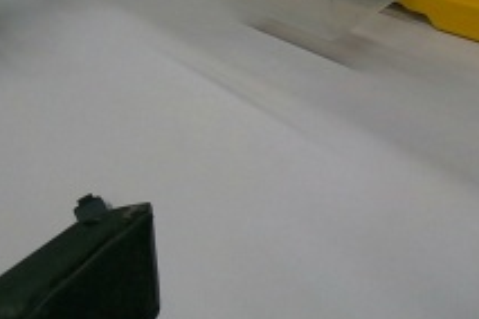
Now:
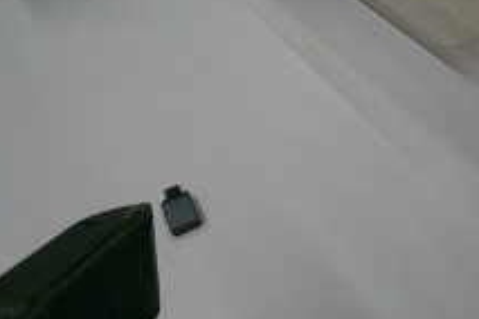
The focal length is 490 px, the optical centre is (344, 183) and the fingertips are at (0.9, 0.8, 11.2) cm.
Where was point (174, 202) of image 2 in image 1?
[86, 207]
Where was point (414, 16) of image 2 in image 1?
[297, 24]
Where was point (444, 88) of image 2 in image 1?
[336, 81]
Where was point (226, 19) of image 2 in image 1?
[136, 61]
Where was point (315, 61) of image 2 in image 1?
[220, 80]
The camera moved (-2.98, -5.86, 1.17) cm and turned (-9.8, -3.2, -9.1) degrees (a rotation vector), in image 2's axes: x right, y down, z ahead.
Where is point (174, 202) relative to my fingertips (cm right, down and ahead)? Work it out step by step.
Match in image 1: (86, 207)
Lens distortion: small
Corrected for the turn = (86, 207) rotated by (9.8, 3.2, 9.1) degrees = (123, 85)
Parallax in y = 85 - 202 = -117 px
Pixels from centre = 85 - 183 = -98 px
Depth = (focal length * move down - pixels from centre * move ahead) / parallax = (490 * (-5.86) - (-98) * 1.17) / (-117) = (-2871.4 - (-114.66)) / (-117) = -2756.74 / (-117) = 23.6 cm
Right of the camera = (x - centre x) * depth / focal length = (174 - 344) * 23.6 / 490 = -8.2 cm
Down from the camera = (y - centre y) * depth / focal length = (202 - 183) * 23.6 / 490 = 0.9 cm
Offset = (right, down, depth) - fingertips = (-8.2, 0.9, 23.6) - (0.9, 0.8, 11.2) = (-9.1, 0.1, 12.4) cm
Would closing now pinch that exact spot? no
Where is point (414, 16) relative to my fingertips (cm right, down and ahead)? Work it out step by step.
Match in image 1: (297, 24)
Lens distortion: small
Corrected for the turn = (297, 24) rotated by (9.8, 3.2, 9.1) degrees = (357, -78)
Parallax in y = -78 - 16 = -94 px
Pixels from centre = -78 - 183 = -261 px
Depth = (focal length * move down - pixels from centre * move ahead) / parallax = (490 * (-5.86) - (-261) * 1.17) / (-94) = (-2871.4 - (-305.37)) / (-94) = -2566.03 / (-94) = 27.3 cm
Right of the camera = (x - centre x) * depth / focal length = (414 - 344) * 27.3 / 490 = 3.9 cm
Down from the camera = (y - centre y) * depth / focal length = (16 - 183) * 27.3 / 490 = -9.3 cm
Offset = (right, down, depth) - fingertips = (3.9, -9.3, 27.3) - (0.9, 0.8, 11.2) = (3.0, -10.1, 16.1) cm
Would closing now pinch that exact spot? no
